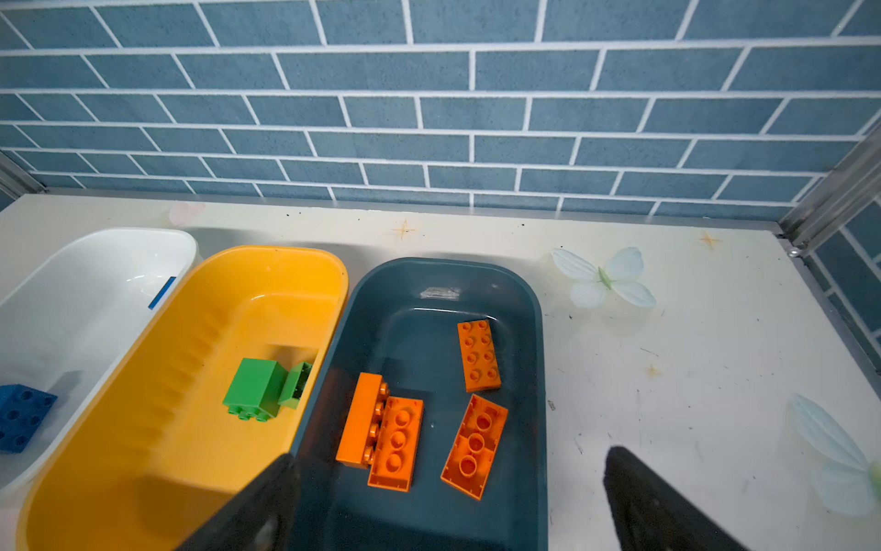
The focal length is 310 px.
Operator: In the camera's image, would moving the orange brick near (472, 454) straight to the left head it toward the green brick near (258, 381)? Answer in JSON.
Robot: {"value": "yes"}
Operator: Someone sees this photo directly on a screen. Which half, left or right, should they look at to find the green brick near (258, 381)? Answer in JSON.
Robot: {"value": "left"}
